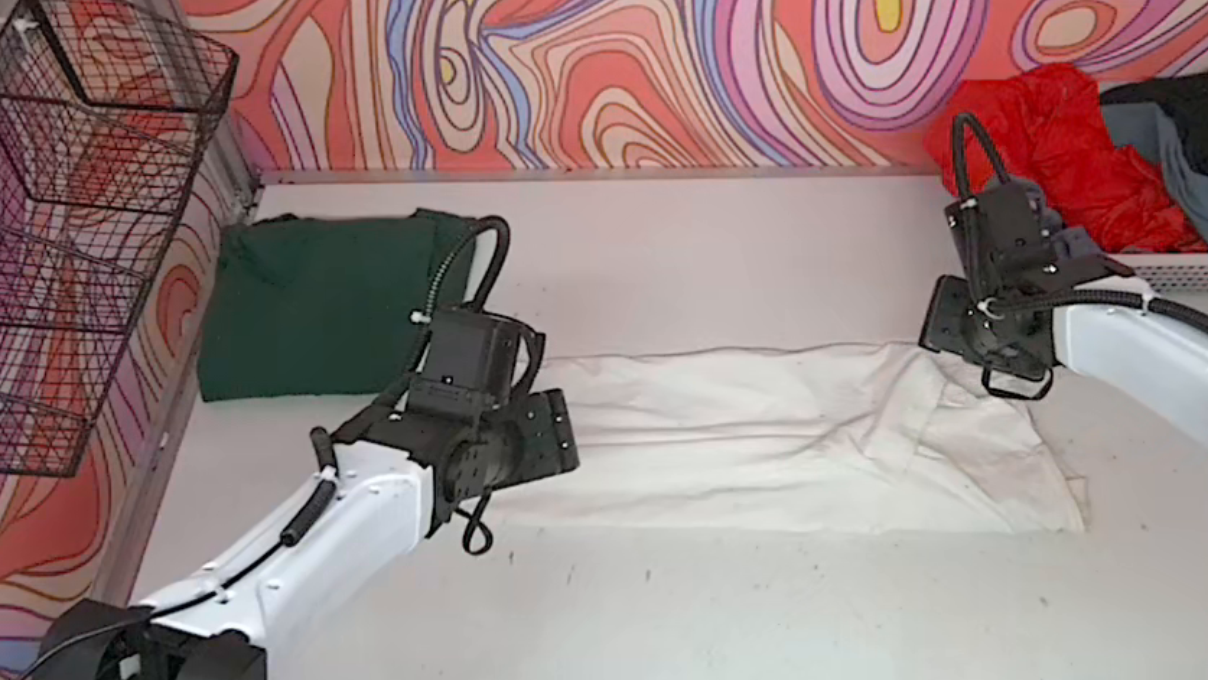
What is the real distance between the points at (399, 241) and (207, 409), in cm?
25.4
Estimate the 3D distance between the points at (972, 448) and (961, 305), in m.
0.163
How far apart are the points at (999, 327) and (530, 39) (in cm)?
64.2
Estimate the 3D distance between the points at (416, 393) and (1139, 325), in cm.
46.6
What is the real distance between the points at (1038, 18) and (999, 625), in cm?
63.5
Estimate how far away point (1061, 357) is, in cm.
71.8
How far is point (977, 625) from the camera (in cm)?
91.2
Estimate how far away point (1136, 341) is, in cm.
64.4
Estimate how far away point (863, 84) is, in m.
1.205
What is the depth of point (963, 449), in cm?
99.3
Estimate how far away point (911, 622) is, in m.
0.905
